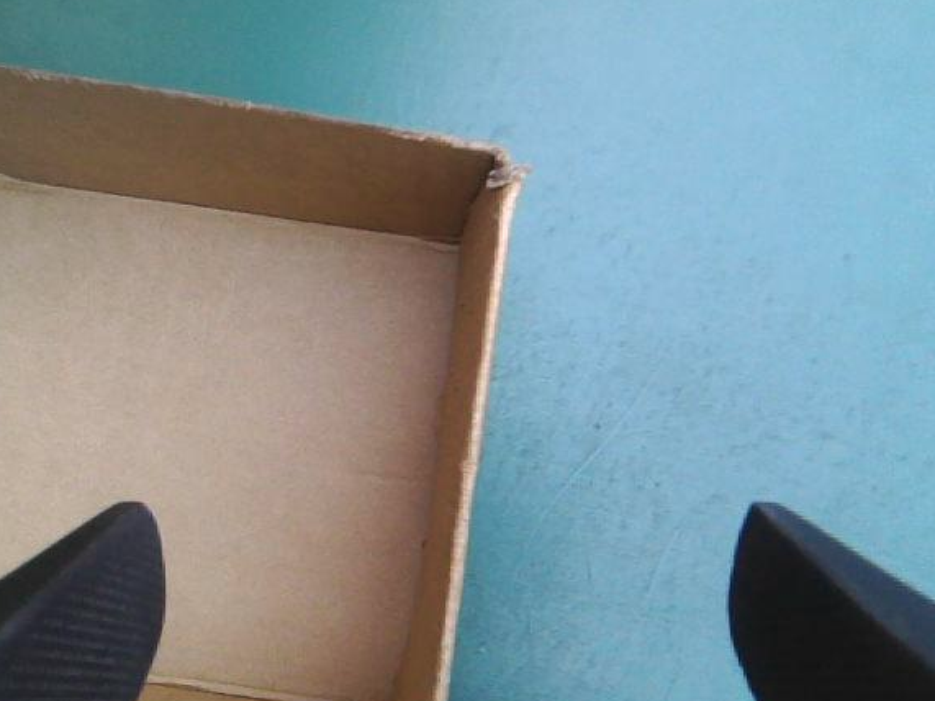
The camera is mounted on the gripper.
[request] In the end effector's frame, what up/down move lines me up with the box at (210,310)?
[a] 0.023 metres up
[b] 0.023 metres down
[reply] [b] 0.023 metres down
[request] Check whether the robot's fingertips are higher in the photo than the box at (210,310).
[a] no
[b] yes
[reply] [a] no
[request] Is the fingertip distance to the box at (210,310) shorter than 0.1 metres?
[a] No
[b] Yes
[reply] [a] No
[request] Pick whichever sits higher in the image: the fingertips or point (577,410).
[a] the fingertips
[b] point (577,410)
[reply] [b] point (577,410)
